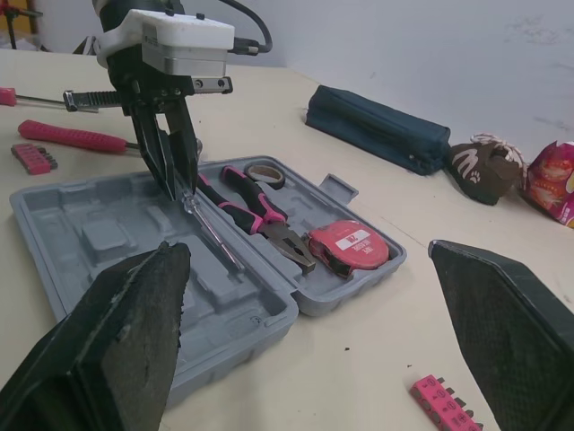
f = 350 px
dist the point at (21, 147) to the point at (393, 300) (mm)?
Roughly 361 millimetres in a straight line.

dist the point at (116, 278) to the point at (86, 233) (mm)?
Roughly 195 millimetres in a straight line.

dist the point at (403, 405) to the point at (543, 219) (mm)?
Roughly 420 millimetres in a straight line.

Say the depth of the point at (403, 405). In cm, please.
Estimated at 19.6 centimetres.

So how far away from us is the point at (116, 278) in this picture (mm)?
69 millimetres from the camera.

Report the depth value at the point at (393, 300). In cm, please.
Estimated at 26.9 centimetres.

